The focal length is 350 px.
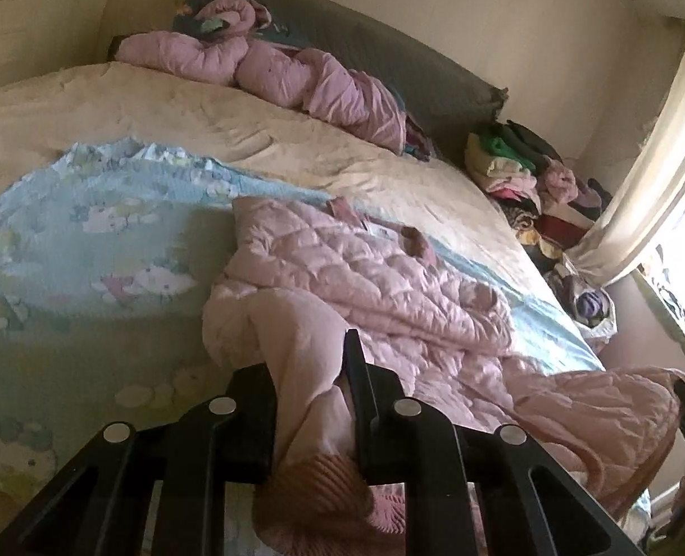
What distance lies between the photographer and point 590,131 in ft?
7.01

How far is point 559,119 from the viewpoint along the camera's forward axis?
2096 millimetres

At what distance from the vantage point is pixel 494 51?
183.0cm

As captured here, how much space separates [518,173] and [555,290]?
66.8cm

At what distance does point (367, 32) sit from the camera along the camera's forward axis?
5.509 ft

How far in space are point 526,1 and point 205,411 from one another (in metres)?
2.82

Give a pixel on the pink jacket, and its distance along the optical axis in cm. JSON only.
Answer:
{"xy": [370, 282], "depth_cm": 42.7}

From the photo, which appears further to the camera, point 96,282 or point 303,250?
point 303,250

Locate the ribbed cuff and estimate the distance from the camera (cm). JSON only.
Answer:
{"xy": [314, 496], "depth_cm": 6.6}

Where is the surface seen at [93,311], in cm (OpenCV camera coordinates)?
(-24.7, 3.7, 28.1)

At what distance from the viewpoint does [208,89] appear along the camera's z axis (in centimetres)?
113.2

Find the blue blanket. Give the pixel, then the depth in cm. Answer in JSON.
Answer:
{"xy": [33, 265], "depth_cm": 27.1}

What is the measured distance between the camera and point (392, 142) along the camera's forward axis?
1401mm

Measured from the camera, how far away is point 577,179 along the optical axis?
1.77 m

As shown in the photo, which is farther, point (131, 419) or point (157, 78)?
point (157, 78)

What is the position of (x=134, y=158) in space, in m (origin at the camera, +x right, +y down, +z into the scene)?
(-0.354, -0.203, 0.490)

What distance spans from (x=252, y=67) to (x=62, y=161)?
105.7 cm

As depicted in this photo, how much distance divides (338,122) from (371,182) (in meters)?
0.55

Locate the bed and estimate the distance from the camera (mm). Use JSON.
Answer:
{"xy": [89, 114], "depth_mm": 593}

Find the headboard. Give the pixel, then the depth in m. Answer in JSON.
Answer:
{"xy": [370, 46], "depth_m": 1.713}

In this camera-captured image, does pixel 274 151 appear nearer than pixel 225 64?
Yes

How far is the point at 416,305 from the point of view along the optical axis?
1.435 ft

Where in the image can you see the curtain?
(662,153)
